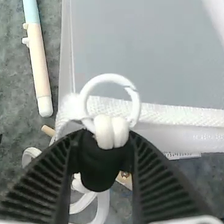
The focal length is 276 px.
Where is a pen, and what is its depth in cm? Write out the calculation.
Pixel: (34, 37)
Opposite edges: (22, 42), (42, 38)
Size in pixels = √((42 − 22)² + (42 − 38)²) = 20 px
True size ≈ 2.0 cm
Depth = focal length × true size / size in pixels = 276 × 2.0 / 20 = 27.6 cm
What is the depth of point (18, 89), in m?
0.261
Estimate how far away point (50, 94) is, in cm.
25.9
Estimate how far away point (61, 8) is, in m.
0.289
